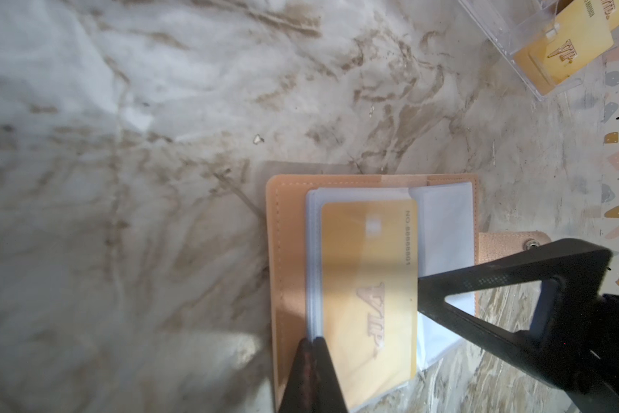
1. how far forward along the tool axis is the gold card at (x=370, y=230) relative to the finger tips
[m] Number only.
0.030
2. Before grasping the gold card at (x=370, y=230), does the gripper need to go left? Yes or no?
No
